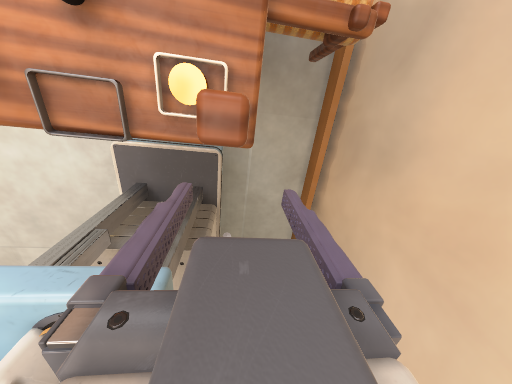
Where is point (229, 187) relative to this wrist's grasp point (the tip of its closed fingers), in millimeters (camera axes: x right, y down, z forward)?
(-173, -34, 1146)

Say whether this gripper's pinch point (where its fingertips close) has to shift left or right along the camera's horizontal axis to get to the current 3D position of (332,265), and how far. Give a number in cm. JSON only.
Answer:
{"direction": "right", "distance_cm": 5.2}

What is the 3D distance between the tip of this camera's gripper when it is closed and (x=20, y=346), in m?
0.273

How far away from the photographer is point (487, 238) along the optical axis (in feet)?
1.436

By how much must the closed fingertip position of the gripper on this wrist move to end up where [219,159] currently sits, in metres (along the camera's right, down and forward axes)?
(-0.183, -0.179, 0.835)

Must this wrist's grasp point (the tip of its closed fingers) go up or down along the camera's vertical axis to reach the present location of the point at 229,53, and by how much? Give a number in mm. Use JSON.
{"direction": "up", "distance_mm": 278}

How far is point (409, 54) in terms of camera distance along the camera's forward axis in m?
0.669

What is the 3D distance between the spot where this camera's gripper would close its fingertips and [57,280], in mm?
238

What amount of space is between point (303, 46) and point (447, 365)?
138.6 centimetres

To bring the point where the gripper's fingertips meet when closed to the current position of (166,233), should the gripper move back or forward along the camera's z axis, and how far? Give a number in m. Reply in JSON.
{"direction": "back", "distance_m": 0.066}

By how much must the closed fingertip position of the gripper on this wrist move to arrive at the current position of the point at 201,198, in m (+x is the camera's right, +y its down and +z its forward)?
(-0.289, 0.034, 0.865)

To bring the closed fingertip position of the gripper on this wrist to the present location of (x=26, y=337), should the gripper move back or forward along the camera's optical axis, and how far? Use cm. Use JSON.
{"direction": "forward", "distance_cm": 2.6}

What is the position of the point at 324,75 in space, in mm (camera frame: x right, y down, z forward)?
(399, -679, 1075)

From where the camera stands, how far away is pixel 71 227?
52.32 inches

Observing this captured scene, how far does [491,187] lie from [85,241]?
111.7cm

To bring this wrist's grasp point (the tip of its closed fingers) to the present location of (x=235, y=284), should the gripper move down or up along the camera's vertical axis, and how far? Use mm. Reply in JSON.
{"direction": "down", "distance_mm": 16}

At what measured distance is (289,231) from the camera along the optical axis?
1529 millimetres

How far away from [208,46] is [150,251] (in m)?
0.418

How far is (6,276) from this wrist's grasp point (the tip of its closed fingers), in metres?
0.286

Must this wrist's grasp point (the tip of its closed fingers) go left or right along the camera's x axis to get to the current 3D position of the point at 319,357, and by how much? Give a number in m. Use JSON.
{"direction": "right", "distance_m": 0.025}
